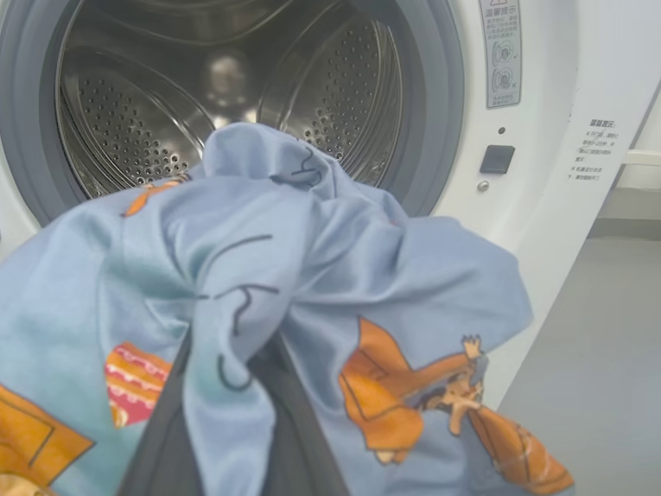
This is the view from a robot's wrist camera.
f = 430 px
Of the two, point [627, 198] and point [509, 185], the farther is point [627, 198].
In camera coordinates, point [620, 240] has a depth of 1.418 metres.
The depth gap between point [583, 38] and the farther point [623, 363] is 0.609 metres.
The camera depth at point [587, 90] is 0.316 metres.
The estimated depth of point [152, 305] from the camera is 0.088 metres.
As the crow flies, point [583, 38] to point [152, 305] is 0.321 metres.
